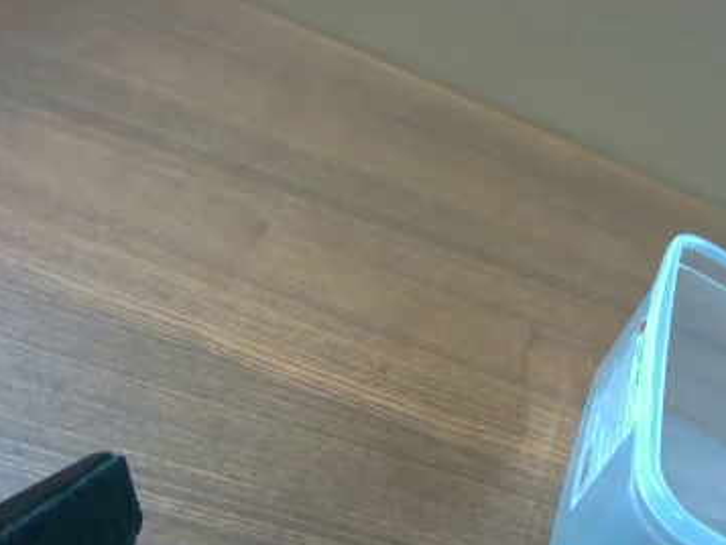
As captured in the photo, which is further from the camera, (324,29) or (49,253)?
(324,29)

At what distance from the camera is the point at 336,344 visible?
1.077 feet

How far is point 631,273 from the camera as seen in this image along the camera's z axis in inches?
18.25

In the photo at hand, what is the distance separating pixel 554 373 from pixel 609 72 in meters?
0.329

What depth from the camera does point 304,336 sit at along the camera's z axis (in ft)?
1.071

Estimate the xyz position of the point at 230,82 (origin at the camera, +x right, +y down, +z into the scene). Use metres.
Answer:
(-0.092, -0.136, 0.484)

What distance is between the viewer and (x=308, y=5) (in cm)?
59.0

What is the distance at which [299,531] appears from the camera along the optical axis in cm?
25.4

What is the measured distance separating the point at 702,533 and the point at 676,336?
0.172 metres

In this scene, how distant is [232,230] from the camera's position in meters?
0.368

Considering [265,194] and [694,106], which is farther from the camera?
[694,106]

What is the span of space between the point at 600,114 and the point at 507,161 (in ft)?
0.419

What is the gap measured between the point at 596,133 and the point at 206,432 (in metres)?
0.472

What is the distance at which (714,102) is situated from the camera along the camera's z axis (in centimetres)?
55.4

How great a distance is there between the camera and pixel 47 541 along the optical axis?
82 mm

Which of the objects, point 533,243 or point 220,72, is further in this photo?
point 220,72

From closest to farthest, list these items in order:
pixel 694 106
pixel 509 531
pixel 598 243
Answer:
pixel 509 531, pixel 598 243, pixel 694 106

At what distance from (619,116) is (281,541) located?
491 mm

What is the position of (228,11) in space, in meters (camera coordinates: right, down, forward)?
(-0.111, -0.221, 0.569)

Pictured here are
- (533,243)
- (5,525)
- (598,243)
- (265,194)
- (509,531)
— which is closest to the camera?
(5,525)

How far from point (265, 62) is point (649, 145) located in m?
0.355

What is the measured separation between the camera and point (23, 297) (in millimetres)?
296

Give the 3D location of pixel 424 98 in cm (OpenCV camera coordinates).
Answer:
(5.4, -15.1, 56.9)
